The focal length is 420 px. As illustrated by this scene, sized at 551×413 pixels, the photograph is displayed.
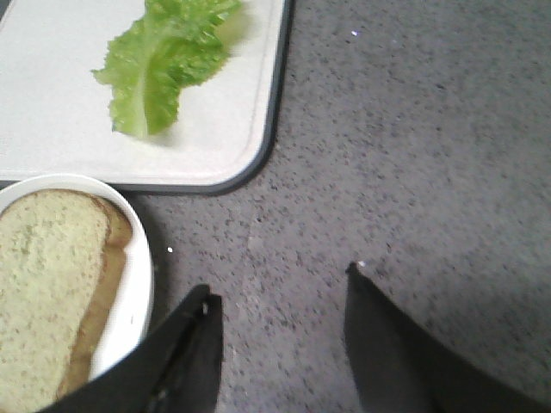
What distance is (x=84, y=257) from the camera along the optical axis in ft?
0.886

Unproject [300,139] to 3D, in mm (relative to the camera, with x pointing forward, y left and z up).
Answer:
(301, -20, 40)

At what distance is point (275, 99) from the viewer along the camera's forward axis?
12.34 inches

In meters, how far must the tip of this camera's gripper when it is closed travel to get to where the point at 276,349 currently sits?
0.138

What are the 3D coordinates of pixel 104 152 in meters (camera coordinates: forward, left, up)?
(0.330, 0.130, 0.034)

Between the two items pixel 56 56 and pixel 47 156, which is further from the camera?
pixel 56 56

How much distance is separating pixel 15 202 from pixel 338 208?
0.746 feet

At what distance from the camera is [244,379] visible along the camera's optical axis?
24.0cm

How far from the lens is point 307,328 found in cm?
24.4

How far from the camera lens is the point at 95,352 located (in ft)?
0.859

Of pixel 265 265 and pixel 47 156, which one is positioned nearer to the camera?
pixel 265 265

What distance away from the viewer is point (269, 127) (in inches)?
11.94

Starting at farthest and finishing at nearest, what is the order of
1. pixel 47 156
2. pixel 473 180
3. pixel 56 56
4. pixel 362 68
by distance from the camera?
pixel 56 56, pixel 47 156, pixel 362 68, pixel 473 180

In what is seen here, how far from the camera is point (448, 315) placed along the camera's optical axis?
0.754 feet

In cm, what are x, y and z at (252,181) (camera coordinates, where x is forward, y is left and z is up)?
(29.6, 1.4, 1.1)

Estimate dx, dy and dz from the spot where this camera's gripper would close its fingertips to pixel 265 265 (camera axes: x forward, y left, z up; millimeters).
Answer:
(150, 7, -11)

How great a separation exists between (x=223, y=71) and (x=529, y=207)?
23.3 cm

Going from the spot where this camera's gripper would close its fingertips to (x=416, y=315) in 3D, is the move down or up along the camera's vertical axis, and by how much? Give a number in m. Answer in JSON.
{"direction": "down", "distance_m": 0.033}

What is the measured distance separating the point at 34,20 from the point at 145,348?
46.0cm

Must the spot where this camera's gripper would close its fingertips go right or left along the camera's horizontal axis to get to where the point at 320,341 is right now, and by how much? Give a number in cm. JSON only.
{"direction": "right", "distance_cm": 2.4}

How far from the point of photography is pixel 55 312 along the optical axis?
0.850 ft

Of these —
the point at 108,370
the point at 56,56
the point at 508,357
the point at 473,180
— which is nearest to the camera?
the point at 108,370

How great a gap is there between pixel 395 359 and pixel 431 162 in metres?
0.217

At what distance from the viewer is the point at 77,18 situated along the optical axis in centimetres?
41.6

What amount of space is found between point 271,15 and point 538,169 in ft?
0.754

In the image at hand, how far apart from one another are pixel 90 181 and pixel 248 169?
111 mm

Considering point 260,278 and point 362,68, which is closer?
point 260,278
